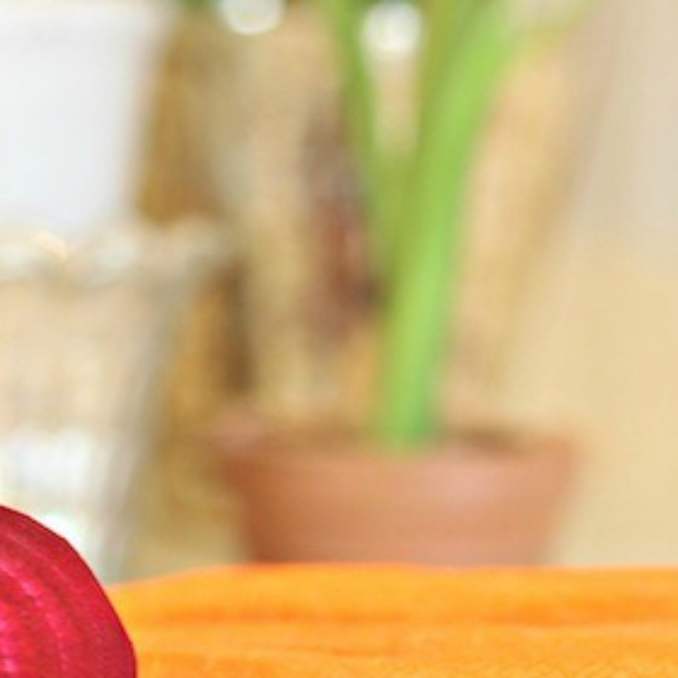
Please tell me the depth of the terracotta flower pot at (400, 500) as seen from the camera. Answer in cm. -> Approximately 81.1 cm.
